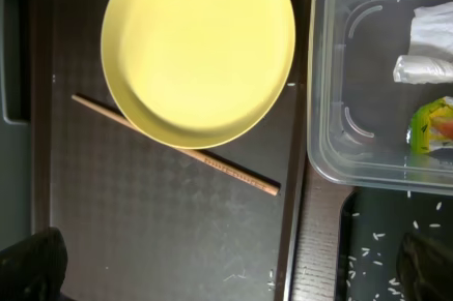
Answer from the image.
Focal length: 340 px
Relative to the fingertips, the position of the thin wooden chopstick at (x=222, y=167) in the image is higher.
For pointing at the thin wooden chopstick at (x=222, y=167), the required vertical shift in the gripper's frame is down.
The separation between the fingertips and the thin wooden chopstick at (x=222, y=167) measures 219 mm.
